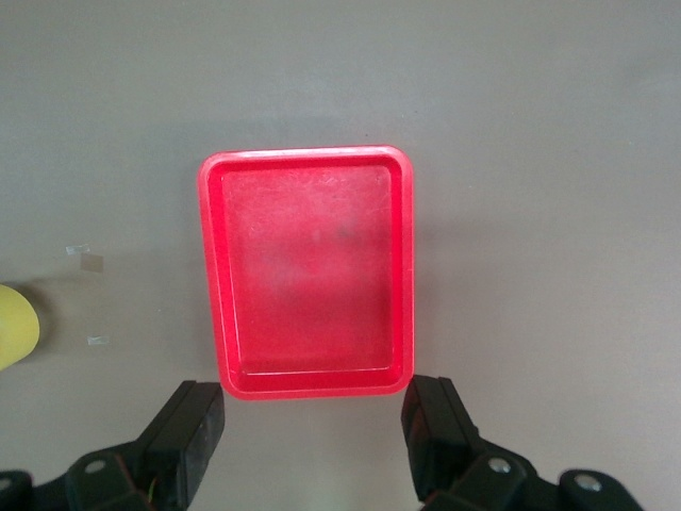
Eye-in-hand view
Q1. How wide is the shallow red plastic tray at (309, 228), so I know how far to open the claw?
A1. 10.3 in

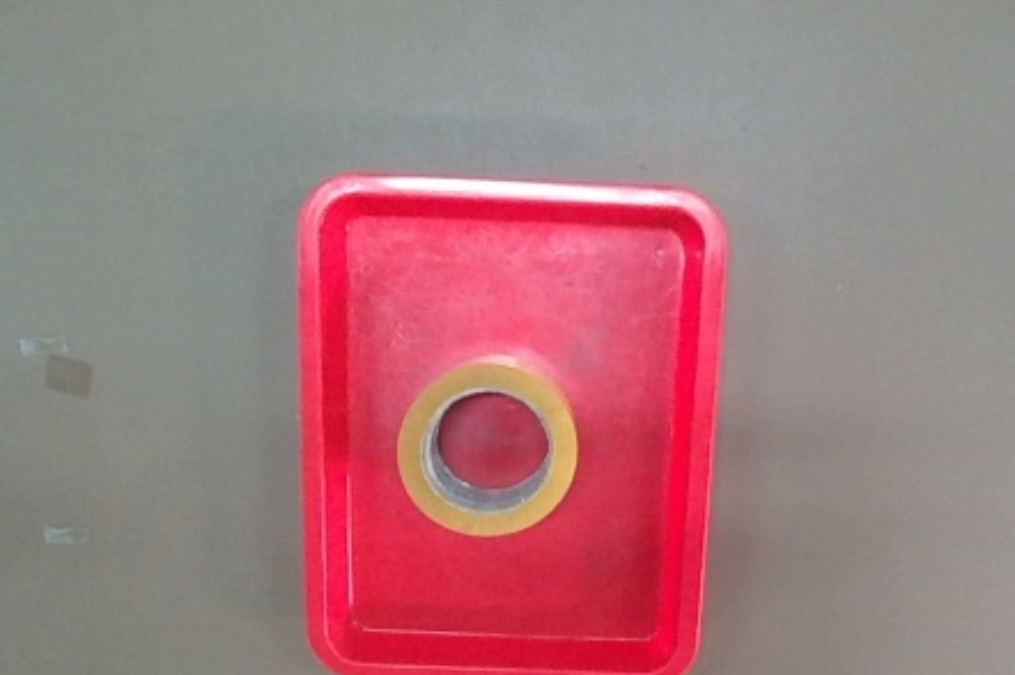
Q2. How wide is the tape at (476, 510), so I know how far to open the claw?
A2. 4.5 in

